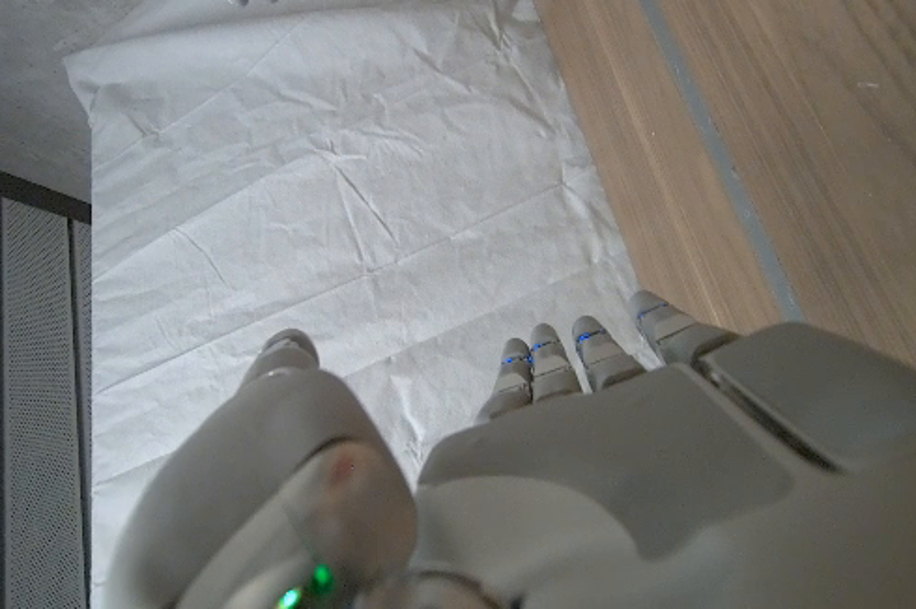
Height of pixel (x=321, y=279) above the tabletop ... 40 centimeters
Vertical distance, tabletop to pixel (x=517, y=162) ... 9 centimeters
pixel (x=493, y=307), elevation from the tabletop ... 18 centimeters
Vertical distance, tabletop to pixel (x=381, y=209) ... 29 centimeters
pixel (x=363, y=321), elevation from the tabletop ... 35 centimeters
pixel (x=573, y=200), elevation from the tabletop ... 4 centimeters
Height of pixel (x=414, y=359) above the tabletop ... 29 centimeters
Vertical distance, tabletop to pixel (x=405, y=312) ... 29 centimeters
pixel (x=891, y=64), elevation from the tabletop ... 0 centimeters
